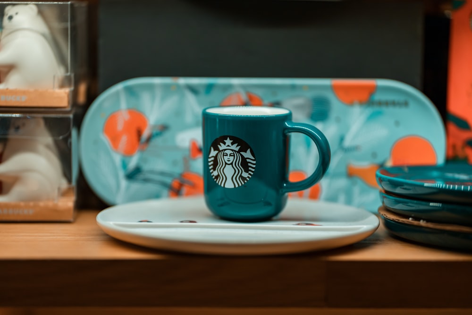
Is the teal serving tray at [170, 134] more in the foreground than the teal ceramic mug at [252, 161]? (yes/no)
no
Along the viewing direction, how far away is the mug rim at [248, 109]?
76.6 cm.
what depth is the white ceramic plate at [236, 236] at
It's roughly 66.5 cm from the lens.
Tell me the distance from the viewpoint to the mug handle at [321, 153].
Estimated at 72.1 cm.
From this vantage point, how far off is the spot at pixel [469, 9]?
That's 85.0 cm.
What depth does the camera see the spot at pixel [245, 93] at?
83.6 cm.
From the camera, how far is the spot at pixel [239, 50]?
It's about 84.6 cm away.
